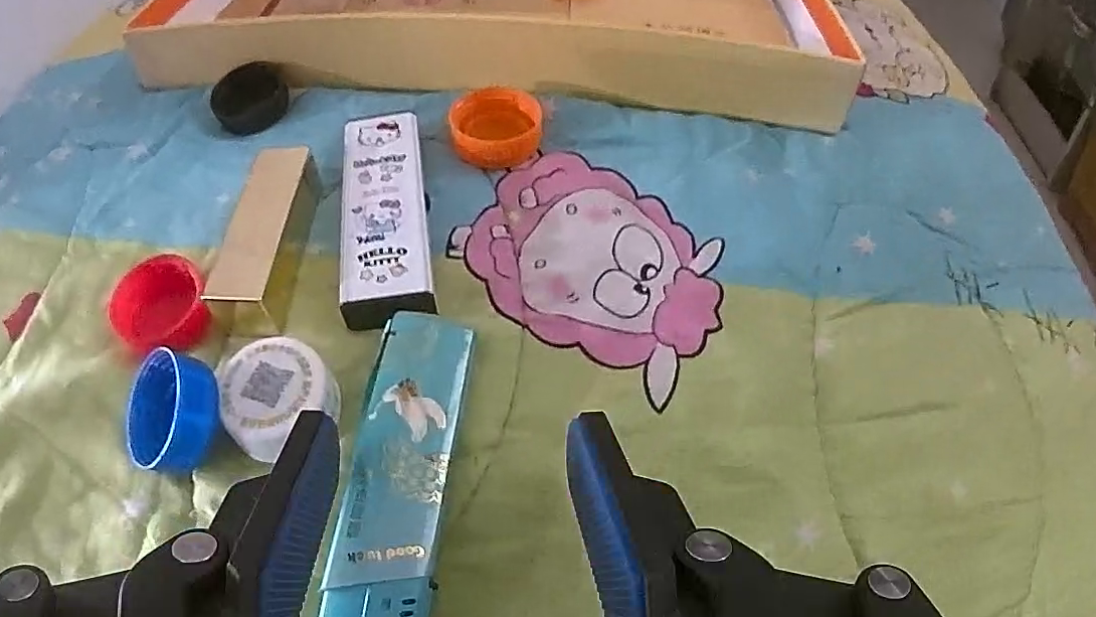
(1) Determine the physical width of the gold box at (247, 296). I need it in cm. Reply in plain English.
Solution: To grasp the gold box at (247, 296), the gripper must open about 2.3 cm.
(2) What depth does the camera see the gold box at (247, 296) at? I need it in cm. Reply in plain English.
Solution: The z-distance from the camera to the gold box at (247, 296) is 15.3 cm.
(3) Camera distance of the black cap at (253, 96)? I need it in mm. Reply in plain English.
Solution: The black cap at (253, 96) has a depth from the camera of 222 mm.
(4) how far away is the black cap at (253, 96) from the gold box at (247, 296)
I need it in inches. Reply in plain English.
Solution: As the crow flies, the gold box at (247, 296) to the black cap at (253, 96) is 4.1 in.
